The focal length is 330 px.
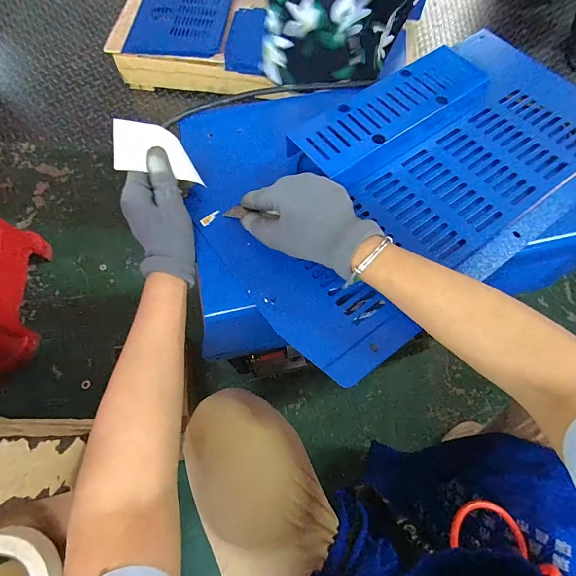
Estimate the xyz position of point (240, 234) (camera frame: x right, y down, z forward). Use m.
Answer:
(-0.054, -0.061, 0.377)

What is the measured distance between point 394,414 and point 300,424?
0.733 ft

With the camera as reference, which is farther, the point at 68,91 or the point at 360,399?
the point at 68,91

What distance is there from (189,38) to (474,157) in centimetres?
109.7

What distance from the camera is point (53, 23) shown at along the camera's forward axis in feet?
4.365

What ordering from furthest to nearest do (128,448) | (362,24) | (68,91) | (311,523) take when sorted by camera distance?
(68,91) > (362,24) > (311,523) > (128,448)

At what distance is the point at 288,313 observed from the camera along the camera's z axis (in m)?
0.343

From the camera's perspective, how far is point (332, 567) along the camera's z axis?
39.8cm

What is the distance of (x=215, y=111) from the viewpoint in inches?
17.65

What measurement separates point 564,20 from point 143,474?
203.1 centimetres

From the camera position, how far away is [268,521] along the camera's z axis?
1.241 feet

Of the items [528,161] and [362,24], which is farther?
[362,24]

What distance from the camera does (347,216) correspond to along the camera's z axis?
1.023 feet

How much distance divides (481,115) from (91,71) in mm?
1370

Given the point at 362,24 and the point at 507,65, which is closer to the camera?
the point at 507,65

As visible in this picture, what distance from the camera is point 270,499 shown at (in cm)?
38.5

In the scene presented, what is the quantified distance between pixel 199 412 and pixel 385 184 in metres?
0.353

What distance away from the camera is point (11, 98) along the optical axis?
1170 mm

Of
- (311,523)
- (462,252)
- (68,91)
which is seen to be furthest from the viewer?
(68,91)

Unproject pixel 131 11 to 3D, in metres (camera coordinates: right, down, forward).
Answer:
(-0.532, -0.942, 1.137)

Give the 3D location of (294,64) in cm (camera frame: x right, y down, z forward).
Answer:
(1.3, -43.0, 64.2)

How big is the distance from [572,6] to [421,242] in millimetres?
1797

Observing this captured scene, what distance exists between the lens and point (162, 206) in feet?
1.089
